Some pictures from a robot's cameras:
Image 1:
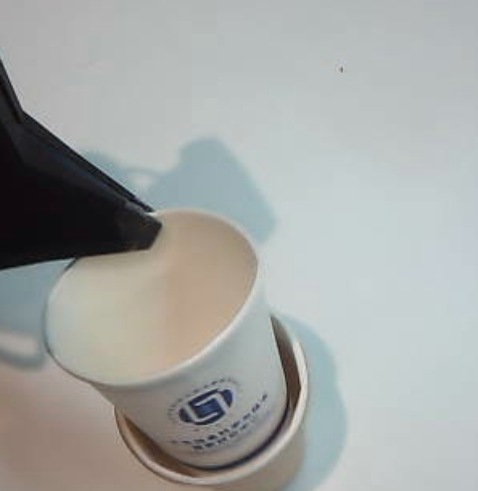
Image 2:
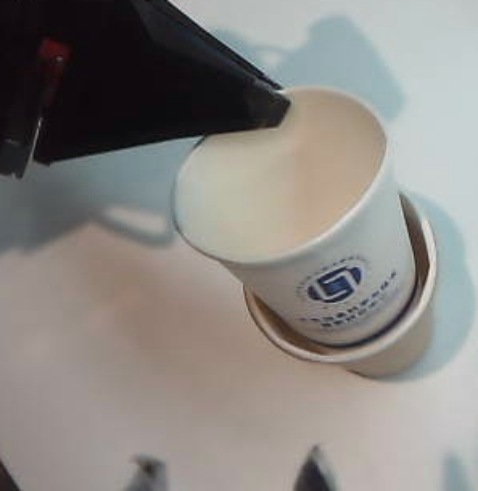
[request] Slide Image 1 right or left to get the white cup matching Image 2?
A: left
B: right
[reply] B
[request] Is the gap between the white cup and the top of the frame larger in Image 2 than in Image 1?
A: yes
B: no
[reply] B
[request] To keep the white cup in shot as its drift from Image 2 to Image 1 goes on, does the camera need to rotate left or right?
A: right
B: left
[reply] B
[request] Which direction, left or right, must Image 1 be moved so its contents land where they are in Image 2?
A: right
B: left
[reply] A
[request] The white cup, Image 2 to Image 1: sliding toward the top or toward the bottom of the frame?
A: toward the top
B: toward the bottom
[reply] B
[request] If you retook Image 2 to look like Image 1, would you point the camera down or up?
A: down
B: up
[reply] B
